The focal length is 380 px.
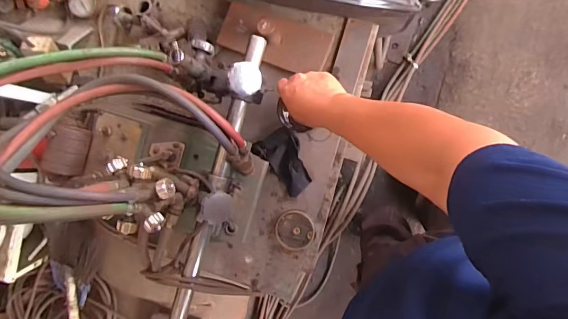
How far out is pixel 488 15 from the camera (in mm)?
1347

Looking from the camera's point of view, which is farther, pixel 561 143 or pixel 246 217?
pixel 561 143

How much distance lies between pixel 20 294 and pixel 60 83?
714mm

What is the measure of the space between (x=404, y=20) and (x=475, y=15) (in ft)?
2.104

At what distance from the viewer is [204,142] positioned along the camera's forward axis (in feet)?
2.291

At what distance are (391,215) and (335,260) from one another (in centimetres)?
29.3

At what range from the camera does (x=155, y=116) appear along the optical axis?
72.5cm

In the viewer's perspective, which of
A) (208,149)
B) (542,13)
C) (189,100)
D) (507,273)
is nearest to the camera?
(507,273)

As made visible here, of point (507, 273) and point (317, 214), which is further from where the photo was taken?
point (317, 214)

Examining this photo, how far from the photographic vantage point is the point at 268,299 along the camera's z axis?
1434 mm

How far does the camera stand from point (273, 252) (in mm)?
805

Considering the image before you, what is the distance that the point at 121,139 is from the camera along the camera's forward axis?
710mm

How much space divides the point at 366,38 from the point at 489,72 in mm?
820

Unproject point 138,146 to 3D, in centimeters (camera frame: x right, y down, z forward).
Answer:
(-27.2, -2.4, 71.1)

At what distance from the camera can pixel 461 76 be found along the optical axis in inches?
53.95

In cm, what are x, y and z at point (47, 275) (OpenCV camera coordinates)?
(-67.9, 33.4, 109.2)

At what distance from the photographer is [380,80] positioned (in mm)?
1397

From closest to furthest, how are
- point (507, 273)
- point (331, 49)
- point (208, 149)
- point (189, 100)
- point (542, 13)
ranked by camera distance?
point (507, 273) → point (189, 100) → point (208, 149) → point (331, 49) → point (542, 13)

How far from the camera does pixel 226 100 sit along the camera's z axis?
649 mm

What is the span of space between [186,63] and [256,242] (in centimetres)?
40.8

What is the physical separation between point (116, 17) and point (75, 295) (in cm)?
71.6

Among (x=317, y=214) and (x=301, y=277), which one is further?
(x=301, y=277)

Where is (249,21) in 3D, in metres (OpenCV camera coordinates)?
(-0.071, -0.282, 0.775)
